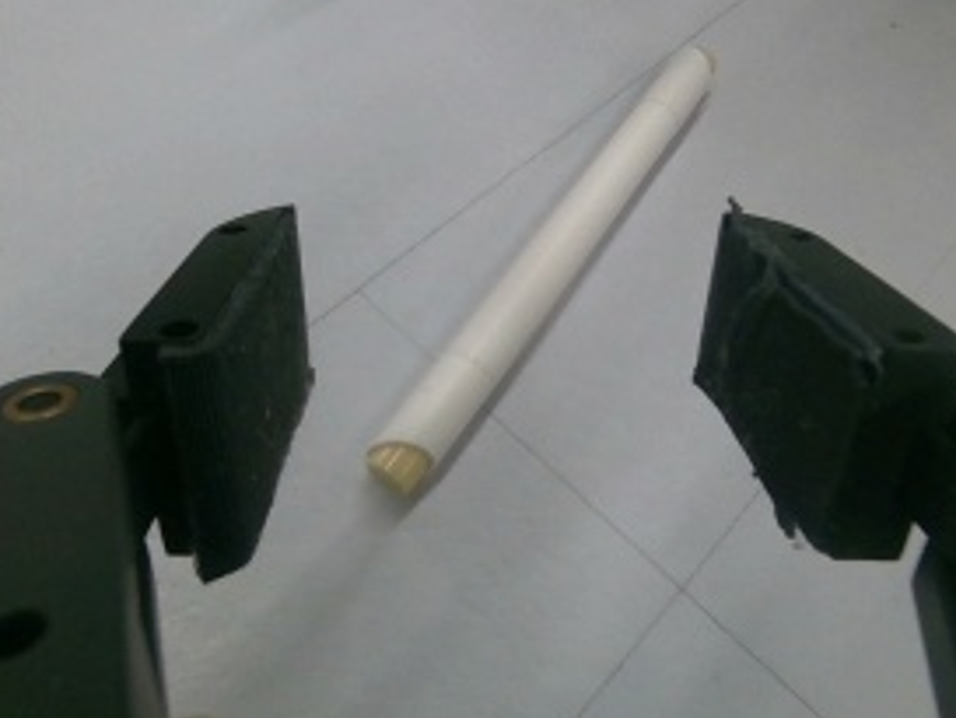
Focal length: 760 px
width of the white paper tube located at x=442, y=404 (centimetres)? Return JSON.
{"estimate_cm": 1.3}

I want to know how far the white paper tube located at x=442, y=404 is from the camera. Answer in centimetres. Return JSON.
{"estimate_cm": 14.8}

